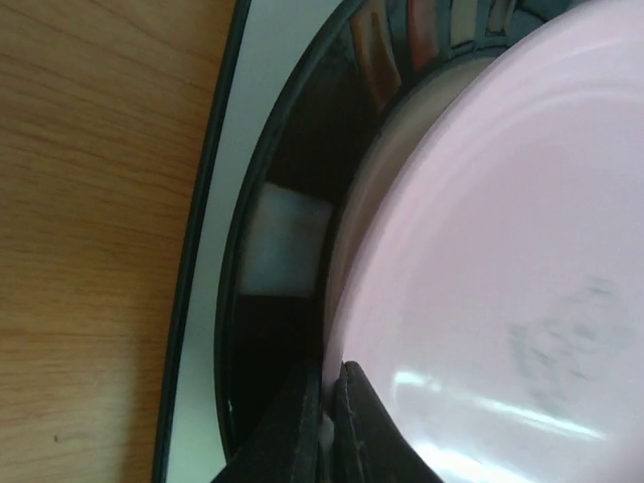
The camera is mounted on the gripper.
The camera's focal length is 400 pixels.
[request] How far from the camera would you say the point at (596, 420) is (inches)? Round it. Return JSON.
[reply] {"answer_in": 6}
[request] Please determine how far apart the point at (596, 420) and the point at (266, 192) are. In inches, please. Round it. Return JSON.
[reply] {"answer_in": 6}
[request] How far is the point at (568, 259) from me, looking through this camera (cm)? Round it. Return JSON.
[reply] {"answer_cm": 13}
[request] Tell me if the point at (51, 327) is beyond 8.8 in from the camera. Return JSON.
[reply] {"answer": false}
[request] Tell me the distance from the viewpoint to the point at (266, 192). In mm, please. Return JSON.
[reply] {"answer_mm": 78}
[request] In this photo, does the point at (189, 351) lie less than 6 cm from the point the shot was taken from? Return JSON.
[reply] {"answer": false}
